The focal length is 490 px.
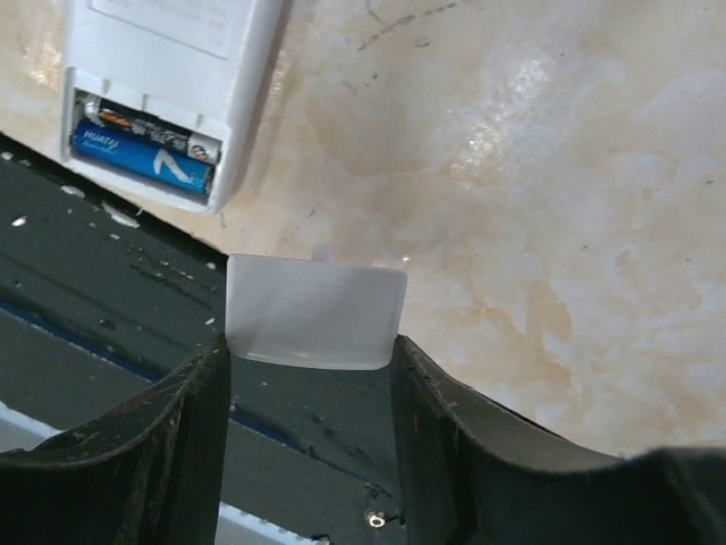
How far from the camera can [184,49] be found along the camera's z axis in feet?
0.417

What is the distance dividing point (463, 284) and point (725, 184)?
0.278ft

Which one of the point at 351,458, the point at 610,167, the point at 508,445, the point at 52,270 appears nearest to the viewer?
the point at 508,445

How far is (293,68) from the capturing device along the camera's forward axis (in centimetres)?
14.5

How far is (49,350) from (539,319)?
7.59 inches

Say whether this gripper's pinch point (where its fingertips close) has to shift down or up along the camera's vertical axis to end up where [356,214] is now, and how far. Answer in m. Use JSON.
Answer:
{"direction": "up", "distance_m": 0.041}

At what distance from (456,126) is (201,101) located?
2.99 inches

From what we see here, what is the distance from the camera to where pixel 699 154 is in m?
0.155

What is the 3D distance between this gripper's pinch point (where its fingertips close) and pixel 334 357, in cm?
0.9

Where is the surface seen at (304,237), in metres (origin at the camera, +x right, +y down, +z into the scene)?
(-0.021, -0.012, 0.172)

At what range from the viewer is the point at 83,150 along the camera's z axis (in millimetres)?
145

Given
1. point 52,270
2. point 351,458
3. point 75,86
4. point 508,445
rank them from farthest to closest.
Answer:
1. point 351,458
2. point 52,270
3. point 75,86
4. point 508,445

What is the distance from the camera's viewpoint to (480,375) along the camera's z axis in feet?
0.638

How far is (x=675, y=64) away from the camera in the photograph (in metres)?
0.143

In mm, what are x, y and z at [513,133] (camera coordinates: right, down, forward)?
(46, -42, 153)

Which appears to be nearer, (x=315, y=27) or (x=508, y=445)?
(x=508, y=445)

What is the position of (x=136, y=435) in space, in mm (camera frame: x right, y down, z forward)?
(-34, 25, 71)

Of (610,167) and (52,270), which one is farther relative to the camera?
(52,270)

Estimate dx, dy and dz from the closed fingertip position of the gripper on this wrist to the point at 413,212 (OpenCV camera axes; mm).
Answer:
(32, -41, 18)

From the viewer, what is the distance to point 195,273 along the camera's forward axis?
178mm

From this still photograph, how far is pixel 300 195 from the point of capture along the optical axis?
164 millimetres

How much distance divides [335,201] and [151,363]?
0.344 feet

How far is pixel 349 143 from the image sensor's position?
156 mm

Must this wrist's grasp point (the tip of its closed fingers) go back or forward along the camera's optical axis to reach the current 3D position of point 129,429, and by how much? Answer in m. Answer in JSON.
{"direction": "back", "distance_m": 0.073}

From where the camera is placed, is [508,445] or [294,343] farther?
[294,343]

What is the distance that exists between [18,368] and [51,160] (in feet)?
0.308

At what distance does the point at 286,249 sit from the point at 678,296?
0.456 feet
